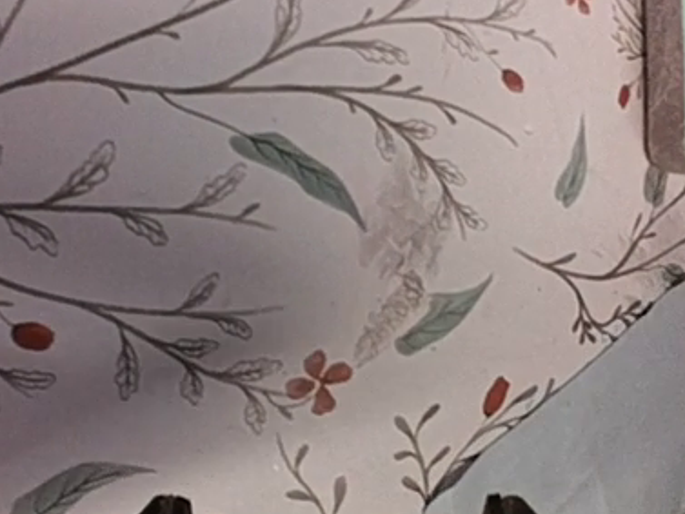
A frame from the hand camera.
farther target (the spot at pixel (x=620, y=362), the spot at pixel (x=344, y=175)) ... The spot at pixel (x=620, y=362).
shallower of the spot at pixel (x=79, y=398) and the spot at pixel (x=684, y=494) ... The spot at pixel (x=79, y=398).
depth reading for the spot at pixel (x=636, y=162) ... 0.183 meters.
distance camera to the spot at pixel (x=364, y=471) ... 0.146 meters.
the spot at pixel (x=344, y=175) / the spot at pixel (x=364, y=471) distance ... 0.071 meters.
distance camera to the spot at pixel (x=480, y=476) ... 0.164 meters.
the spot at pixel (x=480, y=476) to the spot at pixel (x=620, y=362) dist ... 0.064 meters.
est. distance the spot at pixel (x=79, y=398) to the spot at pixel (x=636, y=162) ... 0.172 meters.
